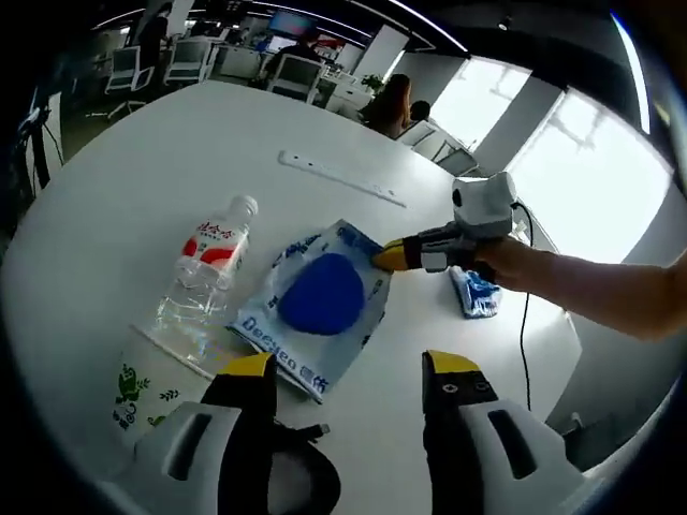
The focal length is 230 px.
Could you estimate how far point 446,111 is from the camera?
3272 mm

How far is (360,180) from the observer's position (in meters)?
0.47

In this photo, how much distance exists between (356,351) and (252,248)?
0.521 feet

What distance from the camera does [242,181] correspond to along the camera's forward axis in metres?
0.30

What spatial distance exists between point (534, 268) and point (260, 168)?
1.412 feet

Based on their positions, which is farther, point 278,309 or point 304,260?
point 304,260

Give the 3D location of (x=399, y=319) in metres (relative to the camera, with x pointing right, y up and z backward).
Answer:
(0.064, -0.081, -0.275)

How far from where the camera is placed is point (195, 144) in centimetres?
30.6

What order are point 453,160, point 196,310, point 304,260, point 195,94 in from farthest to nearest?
1. point 453,160
2. point 195,94
3. point 304,260
4. point 196,310

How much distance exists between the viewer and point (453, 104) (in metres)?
3.10

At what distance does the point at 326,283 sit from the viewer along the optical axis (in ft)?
0.80

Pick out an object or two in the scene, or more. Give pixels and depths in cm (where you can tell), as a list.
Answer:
- black cable coil [291,477]
- small blue packet [478,295]: 37.6 cm
- blue-and-white pouch [317,300]: 22.5 cm
- paper cup [145,381]
- white table [129,182]
- white power strip [338,178]: 43.7 cm

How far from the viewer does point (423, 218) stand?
0.51 meters

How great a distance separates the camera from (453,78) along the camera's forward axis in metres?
3.07

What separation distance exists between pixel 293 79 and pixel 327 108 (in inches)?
33.96

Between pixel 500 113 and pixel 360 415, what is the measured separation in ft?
12.19

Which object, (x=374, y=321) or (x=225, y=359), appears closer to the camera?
(x=225, y=359)

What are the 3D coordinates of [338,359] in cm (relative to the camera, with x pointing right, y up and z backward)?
(-1.0, -9.9, -19.9)
